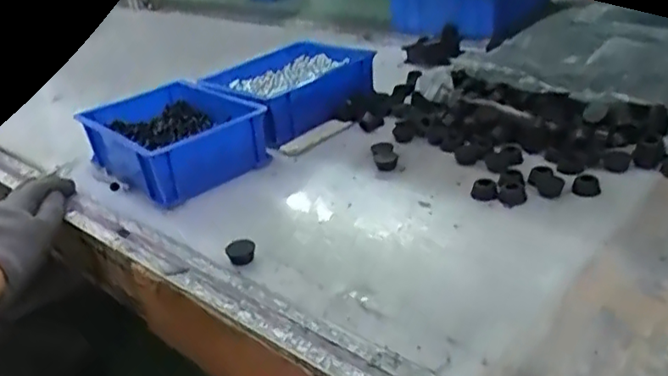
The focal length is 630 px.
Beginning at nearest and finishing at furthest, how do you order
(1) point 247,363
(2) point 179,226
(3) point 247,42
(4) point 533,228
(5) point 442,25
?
(1) point 247,363
(4) point 533,228
(2) point 179,226
(5) point 442,25
(3) point 247,42

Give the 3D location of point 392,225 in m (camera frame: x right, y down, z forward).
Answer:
(0.052, 0.034, 0.569)

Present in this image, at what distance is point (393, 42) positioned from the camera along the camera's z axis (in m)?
0.93

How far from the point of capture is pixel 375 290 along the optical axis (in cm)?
48.0

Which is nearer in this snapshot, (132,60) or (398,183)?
(398,183)

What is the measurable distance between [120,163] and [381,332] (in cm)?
40.4

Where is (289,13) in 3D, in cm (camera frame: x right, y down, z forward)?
(-9.3, -36.6, 131.5)

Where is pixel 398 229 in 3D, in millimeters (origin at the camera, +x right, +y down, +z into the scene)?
(58, 37, 563)

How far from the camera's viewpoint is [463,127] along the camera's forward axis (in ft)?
2.24

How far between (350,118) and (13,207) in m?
0.38

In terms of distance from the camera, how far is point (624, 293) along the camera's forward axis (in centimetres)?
45.2

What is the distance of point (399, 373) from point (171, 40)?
3.759 ft

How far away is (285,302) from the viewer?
47.4 cm

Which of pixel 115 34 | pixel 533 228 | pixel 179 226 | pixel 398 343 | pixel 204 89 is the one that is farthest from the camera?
pixel 115 34

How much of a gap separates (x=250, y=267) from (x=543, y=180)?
0.905ft

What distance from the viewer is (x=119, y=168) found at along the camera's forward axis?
70.7 cm

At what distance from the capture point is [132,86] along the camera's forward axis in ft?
4.36

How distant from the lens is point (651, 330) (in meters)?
0.41

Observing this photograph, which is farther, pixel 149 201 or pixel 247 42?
pixel 247 42

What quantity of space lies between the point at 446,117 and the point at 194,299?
36.1cm

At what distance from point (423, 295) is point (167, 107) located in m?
0.44

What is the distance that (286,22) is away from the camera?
1.29m

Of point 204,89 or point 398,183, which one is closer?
point 398,183
